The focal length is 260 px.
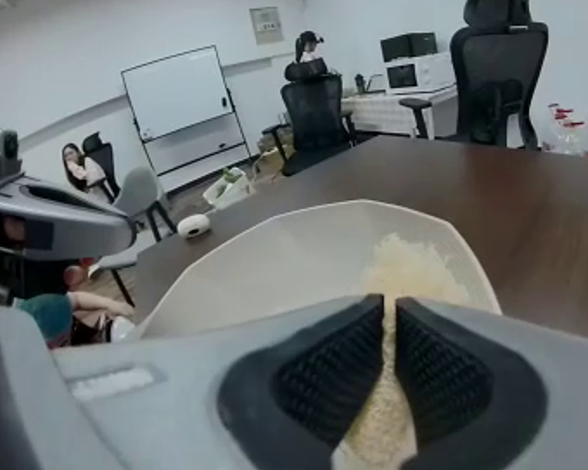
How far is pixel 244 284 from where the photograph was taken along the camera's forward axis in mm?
350

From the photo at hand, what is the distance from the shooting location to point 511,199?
333 mm

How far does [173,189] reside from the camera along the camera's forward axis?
11.697ft

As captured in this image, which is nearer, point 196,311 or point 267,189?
point 196,311

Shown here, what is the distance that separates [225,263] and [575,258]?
1.414 ft

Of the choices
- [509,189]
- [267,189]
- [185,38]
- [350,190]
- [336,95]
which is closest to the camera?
[509,189]

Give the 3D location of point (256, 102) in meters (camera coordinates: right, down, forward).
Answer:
(-0.645, -1.925, 3.722)

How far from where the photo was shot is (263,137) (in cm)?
390.3

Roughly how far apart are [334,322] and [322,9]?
4478 mm

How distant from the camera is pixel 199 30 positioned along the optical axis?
2996 mm

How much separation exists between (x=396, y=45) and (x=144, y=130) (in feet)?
10.11

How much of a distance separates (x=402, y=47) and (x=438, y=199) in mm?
2279

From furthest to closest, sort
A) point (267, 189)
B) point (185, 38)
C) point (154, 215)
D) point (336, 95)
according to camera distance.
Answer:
point (185, 38) → point (336, 95) → point (154, 215) → point (267, 189)

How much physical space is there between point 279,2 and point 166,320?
469.4 cm

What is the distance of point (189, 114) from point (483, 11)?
3.47 m

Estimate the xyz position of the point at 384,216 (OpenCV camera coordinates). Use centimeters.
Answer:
(10.5, -1.9, 29.8)

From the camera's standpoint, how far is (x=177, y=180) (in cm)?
355.9

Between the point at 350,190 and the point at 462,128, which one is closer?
the point at 350,190

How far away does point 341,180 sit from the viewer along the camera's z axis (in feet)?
2.07

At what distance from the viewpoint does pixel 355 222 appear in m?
0.33

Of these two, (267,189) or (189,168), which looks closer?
(267,189)

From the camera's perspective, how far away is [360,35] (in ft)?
8.87

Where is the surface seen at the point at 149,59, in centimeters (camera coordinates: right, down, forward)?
(-199.6, -204.1, 288.8)
